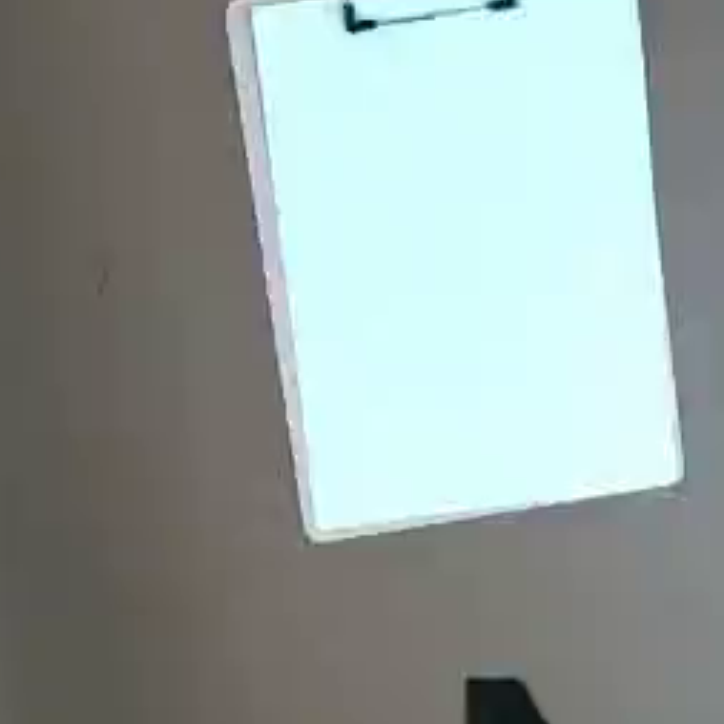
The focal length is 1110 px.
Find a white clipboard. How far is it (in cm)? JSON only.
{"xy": [462, 241], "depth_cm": 61.9}
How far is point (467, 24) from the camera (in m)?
0.605
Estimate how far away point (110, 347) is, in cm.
62.1
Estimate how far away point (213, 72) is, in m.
0.606
